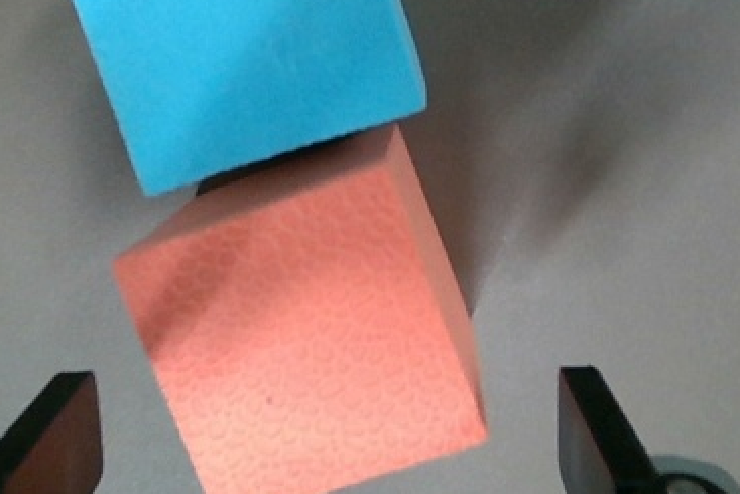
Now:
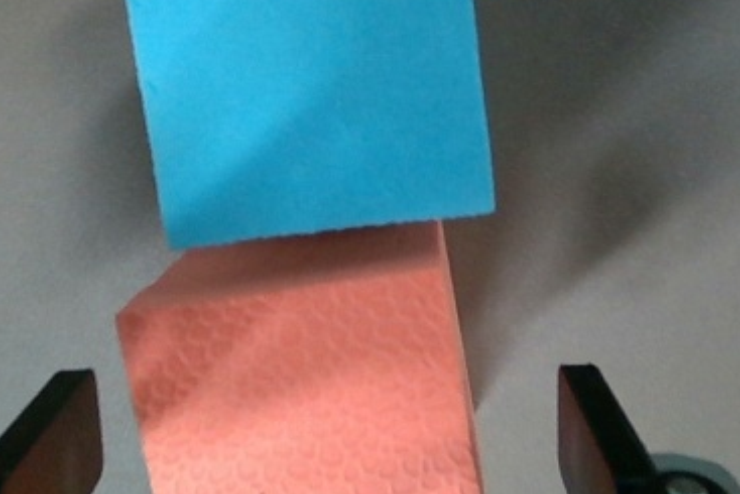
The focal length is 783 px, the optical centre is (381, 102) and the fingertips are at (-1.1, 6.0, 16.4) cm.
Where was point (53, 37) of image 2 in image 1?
[23, 45]
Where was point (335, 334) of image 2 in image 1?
[305, 243]
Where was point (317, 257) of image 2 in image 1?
[281, 181]
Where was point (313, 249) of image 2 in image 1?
[277, 176]
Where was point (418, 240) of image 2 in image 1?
[365, 150]
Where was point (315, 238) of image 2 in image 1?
[275, 164]
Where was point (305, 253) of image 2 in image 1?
[270, 181]
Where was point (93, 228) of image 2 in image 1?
[93, 213]
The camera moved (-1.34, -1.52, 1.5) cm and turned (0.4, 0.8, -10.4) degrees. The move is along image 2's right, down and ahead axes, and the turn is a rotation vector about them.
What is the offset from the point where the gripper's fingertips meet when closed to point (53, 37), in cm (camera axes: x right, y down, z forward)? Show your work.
Same point in image 1: (23, 45)
Lens distortion: small
Without the rotation = (23, 45) rotated by (-0.4, -0.8, 10.4) degrees = (26, -15)
Disparity in y = -15 - 37 = -52 px
Pixels from centre = -15 - 102 = -117 px
Depth = (focal length * move down - pixels from centre * move ahead) / disparity = (783 * (-1.52) - (-117) * 1.5) / (-52) = (-1190.16 - (-175.5)) / (-52) = -1014.66 / (-52) = 19.5 cm
Right of the camera = (x - centre x) * depth / focal length = (53 - 381) * 19.5 / 783 = -8.2 cm
Down from the camera = (y - centre y) * depth / focal length = (37 - 102) * 19.5 / 783 = -1.6 cm
Offset = (right, down, depth) - fingertips = (-8.2, -1.6, 19.5) - (-1.1, 6.0, 16.4) = (-7.1, -7.6, 3.1) cm
Between the fingers? no
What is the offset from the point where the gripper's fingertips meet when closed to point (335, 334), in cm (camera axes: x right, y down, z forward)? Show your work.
Same point in image 1: (305, 243)
Lens distortion: small
Without the rotation = (305, 243) rotated by (-0.4, -0.8, 10.4) degrees = (269, 232)
Disparity in y = 232 - 334 = -102 px
Pixels from centre = 232 - 102 = 130 px
Depth = (focal length * move down - pixels from centre * move ahead) / disparity = (783 * (-1.52) - 130 * 1.5) / (-102) = (-1190.16 - 195) / (-102) = -1385.16 / (-102) = 13.6 cm
Right of the camera = (x - centre x) * depth / focal length = (335 - 381) * 13.6 / 783 = -0.8 cm
Down from the camera = (y - centre y) * depth / focal length = (334 - 102) * 13.6 / 783 = 4.0 cm
Offset = (right, down, depth) - fingertips = (-0.8, 4.0, 13.6) - (-1.1, 6.0, 16.4) = (0.3, -2.0, -2.8) cm
Between the fingers? no
